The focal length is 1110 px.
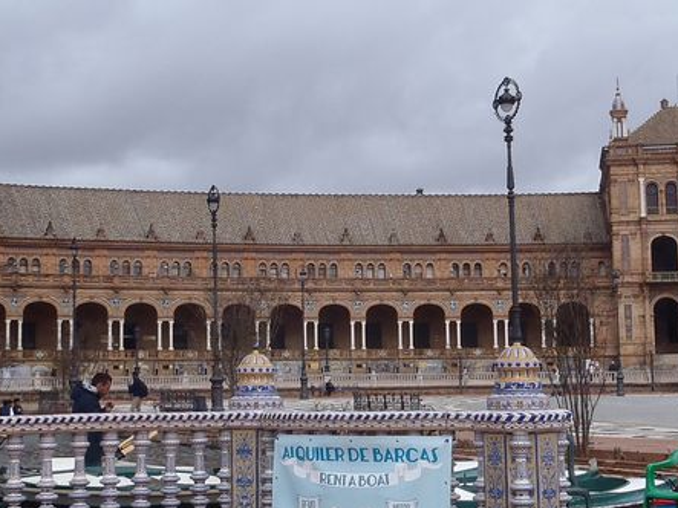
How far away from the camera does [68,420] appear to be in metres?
8.80

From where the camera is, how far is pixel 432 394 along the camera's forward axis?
155ft

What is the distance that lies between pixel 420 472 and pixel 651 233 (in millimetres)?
72750

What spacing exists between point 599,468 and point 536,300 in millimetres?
56231

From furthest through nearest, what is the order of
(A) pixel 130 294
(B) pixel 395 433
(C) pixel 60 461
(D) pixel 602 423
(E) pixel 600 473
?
(A) pixel 130 294
(D) pixel 602 423
(E) pixel 600 473
(C) pixel 60 461
(B) pixel 395 433

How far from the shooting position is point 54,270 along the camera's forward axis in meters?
73.4

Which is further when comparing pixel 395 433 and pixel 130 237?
pixel 130 237

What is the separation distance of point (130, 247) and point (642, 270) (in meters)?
35.2

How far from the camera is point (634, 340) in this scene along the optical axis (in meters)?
76.0

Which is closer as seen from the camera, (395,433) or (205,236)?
(395,433)

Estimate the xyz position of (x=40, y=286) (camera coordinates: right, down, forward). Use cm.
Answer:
(-1950, 214, 7226)

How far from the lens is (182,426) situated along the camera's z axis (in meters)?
9.03

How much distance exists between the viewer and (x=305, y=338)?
227 feet

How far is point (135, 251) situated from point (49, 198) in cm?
856

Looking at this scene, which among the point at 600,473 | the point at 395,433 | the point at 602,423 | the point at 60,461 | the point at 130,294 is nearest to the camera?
the point at 395,433

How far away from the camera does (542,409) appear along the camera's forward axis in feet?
28.0

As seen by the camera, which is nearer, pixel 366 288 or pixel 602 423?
pixel 602 423

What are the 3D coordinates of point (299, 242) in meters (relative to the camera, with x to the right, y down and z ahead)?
(-2.87, -0.84, 79.74)

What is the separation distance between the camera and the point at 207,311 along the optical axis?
3010 inches

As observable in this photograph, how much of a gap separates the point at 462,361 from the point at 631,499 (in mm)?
46878

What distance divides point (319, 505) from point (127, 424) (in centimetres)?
165

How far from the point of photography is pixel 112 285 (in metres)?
73.7

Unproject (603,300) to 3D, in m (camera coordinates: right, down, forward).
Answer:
(18.48, 3.24, 77.81)
